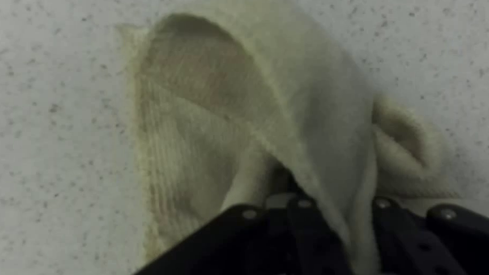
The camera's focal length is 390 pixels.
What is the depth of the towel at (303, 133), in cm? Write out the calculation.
Real size ≈ 11.7 cm
Edge pixels: (134, 153), (425, 120)
Size in pixels = √((425 − 134)² + (153 − 120)²) = 293 px
Distance from the camera = focal length × real size ÷ size in pixels = 390 × 11.7 ÷ 293 = 15.6 cm
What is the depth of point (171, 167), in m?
0.160
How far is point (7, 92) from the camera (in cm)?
15.1
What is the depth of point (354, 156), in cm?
14.2
